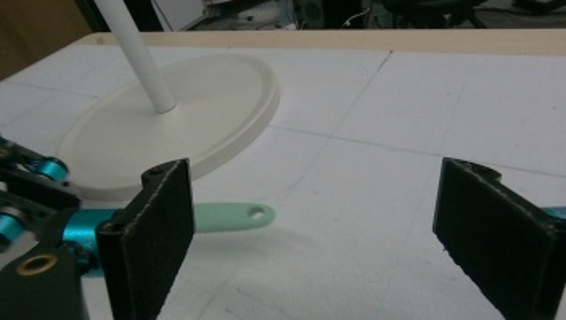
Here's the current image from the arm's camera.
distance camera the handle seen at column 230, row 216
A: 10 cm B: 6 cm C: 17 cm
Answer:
C: 17 cm
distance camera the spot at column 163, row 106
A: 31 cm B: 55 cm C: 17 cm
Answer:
A: 31 cm
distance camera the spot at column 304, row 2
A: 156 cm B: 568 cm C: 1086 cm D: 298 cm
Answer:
A: 156 cm
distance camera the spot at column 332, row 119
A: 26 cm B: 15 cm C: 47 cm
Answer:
A: 26 cm
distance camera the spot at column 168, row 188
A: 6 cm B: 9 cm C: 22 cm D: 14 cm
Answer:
B: 9 cm
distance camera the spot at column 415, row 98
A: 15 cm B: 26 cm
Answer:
B: 26 cm
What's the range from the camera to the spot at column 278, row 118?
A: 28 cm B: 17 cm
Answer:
A: 28 cm
